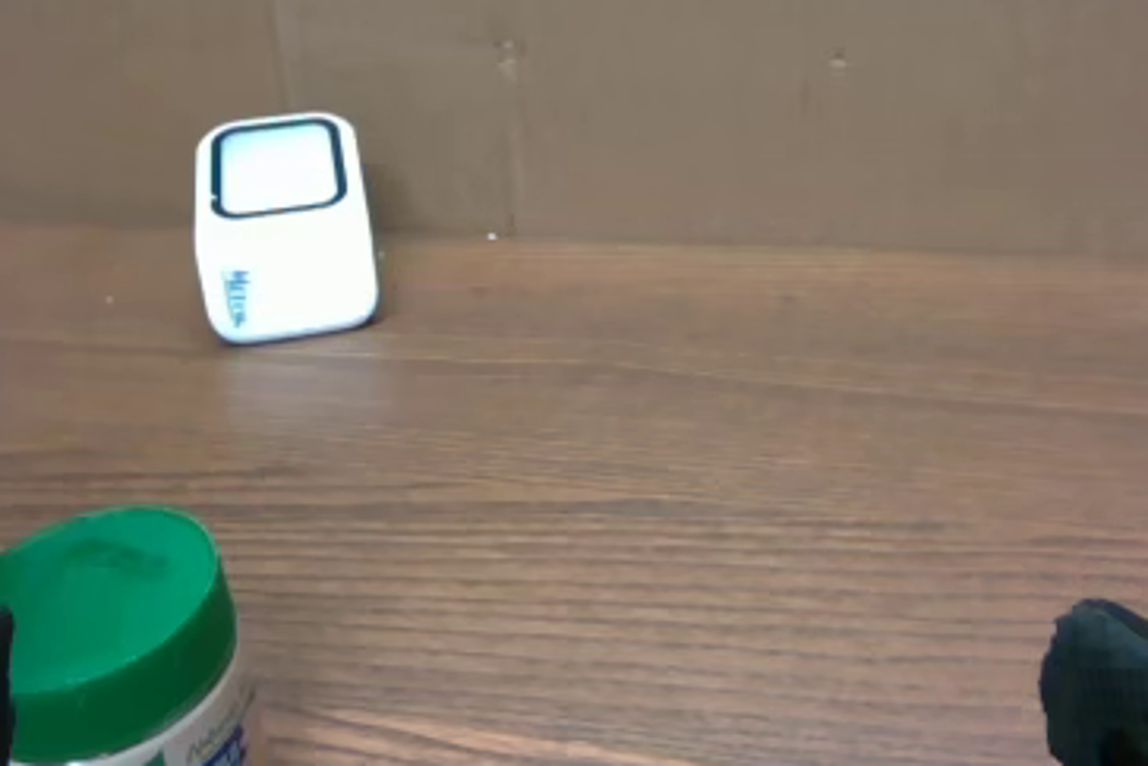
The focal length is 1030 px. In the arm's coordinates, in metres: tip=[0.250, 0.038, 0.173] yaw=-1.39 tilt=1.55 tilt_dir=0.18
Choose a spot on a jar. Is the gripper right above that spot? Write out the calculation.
Jar: at (137, 764)
Going straight down, the gripper lands: below the image
Offset right in the image ≈ -0.107 m
Offset up in the image ≈ 0.095 m
Image right, in the arm's axes = (cos(yaw), sin(yaw)) = (cos(-1.39), sin(-1.39)) = (0.180, -0.984)
Image up, in the arm's axes = (-sin(yaw), cos(yaw)) = (0.984, 0.180)
Move = offset right × image right + offset up × image up = -0.107 × (0.180, -0.984) + 0.095 × (0.984, 0.180) = (0.074, 0.122) m
New position = tip + move = (0.250, 0.038) + (0.074, 0.122) = (0.324, 0.160) m
Length of the move = √(0.074² + 0.122²) = 0.143 m
Lined up (within 0.02 m)? 0.143 ≥ 0.02, so no
